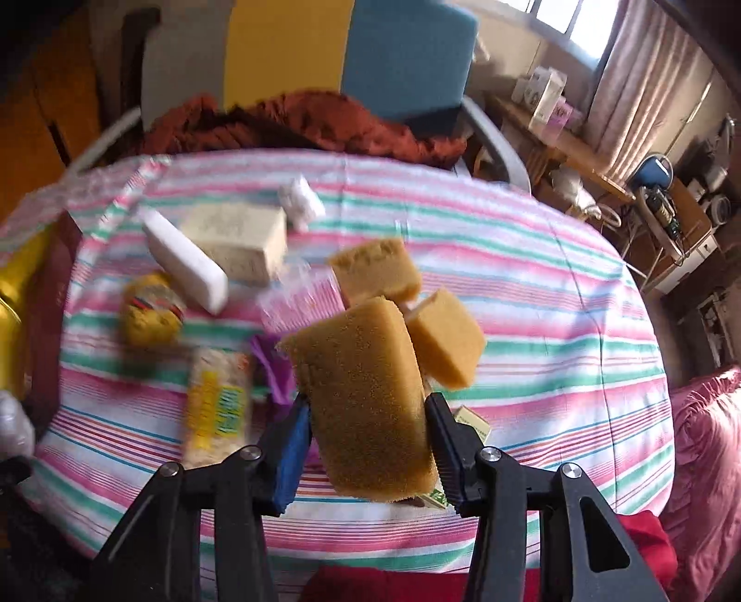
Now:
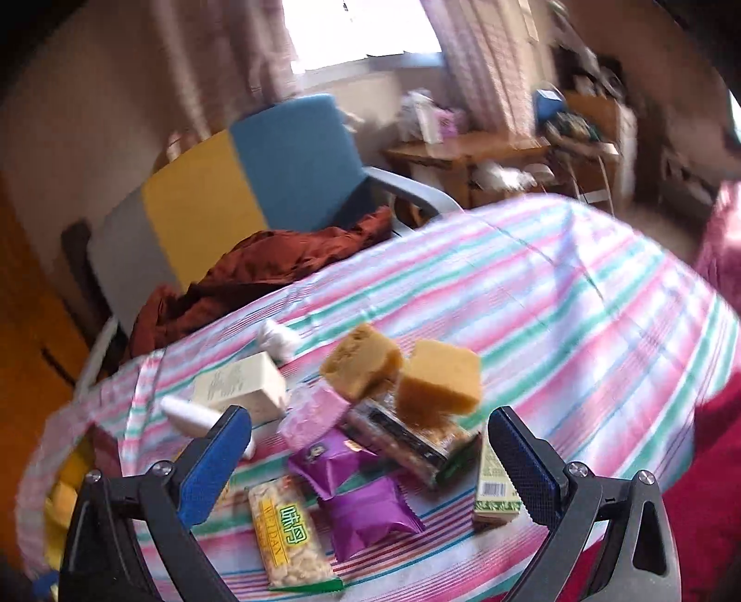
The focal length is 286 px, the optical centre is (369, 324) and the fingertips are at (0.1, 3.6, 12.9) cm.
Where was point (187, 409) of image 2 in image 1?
[170, 234]
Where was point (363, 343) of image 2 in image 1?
[388, 259]
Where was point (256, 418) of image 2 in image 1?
[238, 273]
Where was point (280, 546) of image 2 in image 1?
[208, 429]
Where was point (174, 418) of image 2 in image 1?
[151, 237]
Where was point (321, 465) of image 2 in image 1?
[287, 363]
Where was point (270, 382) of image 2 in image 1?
[273, 246]
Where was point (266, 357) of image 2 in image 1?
[282, 217]
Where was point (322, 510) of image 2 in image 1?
[268, 409]
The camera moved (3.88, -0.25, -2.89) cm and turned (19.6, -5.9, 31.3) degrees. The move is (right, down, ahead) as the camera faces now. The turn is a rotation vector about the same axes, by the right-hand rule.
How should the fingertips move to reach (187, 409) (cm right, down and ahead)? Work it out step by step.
In image 1: (170, 234)
Lens distortion: noticeable, but triangulation still works here
With the camera's turn undone = (170, 234) rotated by (-19.6, 5.9, -31.3) degrees = (216, 434)
Disparity in x = 216 - 187 = 29 px
Pixels from centre = 216 - 369 = -153 px
Depth = (focal length * move right - pixels from centre * move ahead) / disparity = (286 * 3.88 - (-153) * (-2.89)) / 29 = (1109.68 - 442.17) / 29 = 667.51 / 29 = 23.0 cm
Right of the camera ≈ -17.8 cm
Down from the camera ≈ 8.3 cm
Offset = (right, down, depth) - fingertips = (-17.8, 8.3, 23.0) - (0.1, 3.6, 12.9) = (-17.9, 4.7, 10.1) cm
Would the fingertips close on that exact spot? no
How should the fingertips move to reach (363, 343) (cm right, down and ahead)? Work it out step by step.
In image 1: (388, 259)
Lens distortion: small
With the camera's turn undone = (388, 259) rotated by (-19.6, 5.9, -31.3) degrees = (406, 345)
Disparity in x = 406 - 363 = 43 px
Pixels from centre = 406 - 369 = 37 px
Depth = (focal length * move right - pixels from centre * move ahead) / disparity = (286 * 3.88 - 37 * (-2.89)) / 43 = (1109.68 - (-106.93)) / 43 = 1216.61 / 43 = 28.3 cm
Right of the camera = (x - centre x) * depth / focal length = (363 - 369) * 28.3 / 286 = -0.6 cm
Down from the camera = (y - centre y) * depth / focal length = (343 - 324) * 28.3 / 286 = 1.9 cm
Offset = (right, down, depth) - fingertips = (-0.6, 1.9, 28.3) - (0.1, 3.6, 12.9) = (-0.7, -1.7, 15.4) cm
Would the fingertips close on that exact spot? no
